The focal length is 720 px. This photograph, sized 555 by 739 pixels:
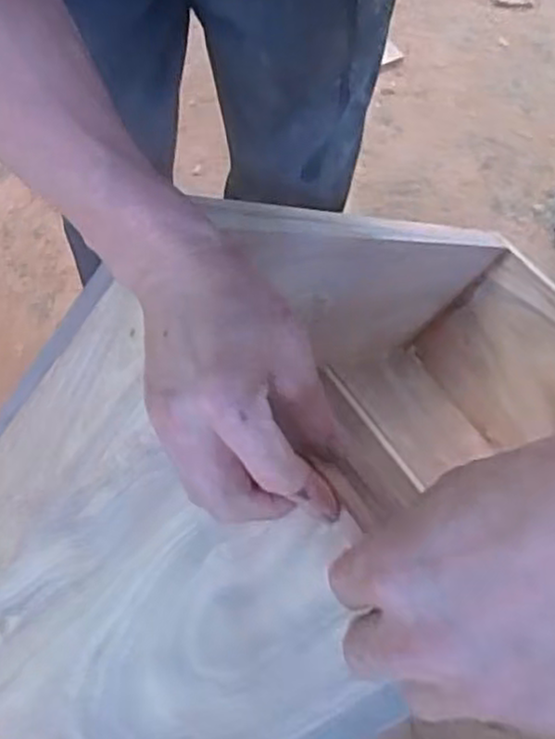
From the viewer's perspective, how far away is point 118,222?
345mm

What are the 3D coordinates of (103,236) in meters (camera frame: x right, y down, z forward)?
(-0.089, -0.068, 0.353)

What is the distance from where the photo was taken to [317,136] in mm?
642

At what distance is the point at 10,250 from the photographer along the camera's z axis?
114.4 cm

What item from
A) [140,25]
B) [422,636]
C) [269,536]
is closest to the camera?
[422,636]

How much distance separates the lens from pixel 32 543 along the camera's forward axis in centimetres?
53.0

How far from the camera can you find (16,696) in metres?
0.555

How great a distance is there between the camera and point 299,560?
1.318 ft

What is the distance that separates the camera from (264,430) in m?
0.332

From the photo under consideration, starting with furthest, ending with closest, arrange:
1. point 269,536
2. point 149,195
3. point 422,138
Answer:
point 422,138 → point 269,536 → point 149,195

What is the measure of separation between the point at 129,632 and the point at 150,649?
0.063 feet

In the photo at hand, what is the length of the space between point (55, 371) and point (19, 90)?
9.17 inches

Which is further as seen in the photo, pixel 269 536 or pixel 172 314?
pixel 269 536

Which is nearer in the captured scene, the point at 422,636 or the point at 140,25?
the point at 422,636

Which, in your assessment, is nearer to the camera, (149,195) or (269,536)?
(149,195)

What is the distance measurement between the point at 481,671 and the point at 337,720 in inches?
5.68

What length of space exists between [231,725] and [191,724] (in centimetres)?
3.1

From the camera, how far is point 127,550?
474 millimetres

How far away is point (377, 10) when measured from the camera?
558 millimetres

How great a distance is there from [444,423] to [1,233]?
2.477 feet

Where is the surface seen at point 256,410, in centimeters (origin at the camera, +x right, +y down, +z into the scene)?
(-1.1, 1.6, 33.1)

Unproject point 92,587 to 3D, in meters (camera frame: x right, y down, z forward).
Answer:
(-0.126, 0.140, 0.499)

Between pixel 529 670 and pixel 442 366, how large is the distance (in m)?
0.804
